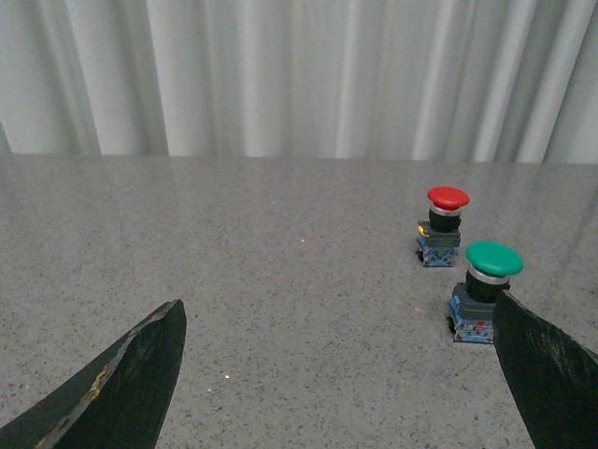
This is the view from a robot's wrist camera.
Between the point at (137, 250) and the point at (192, 65), what's closest to the camera? Format: JSON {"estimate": "point at (137, 250)"}
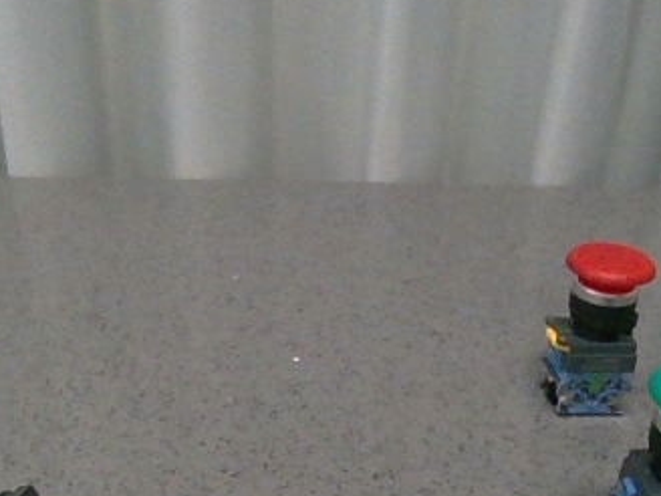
Between the point at (57, 3) and the point at (575, 490), what's closest to the camera? Format: JSON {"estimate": "point at (575, 490)"}
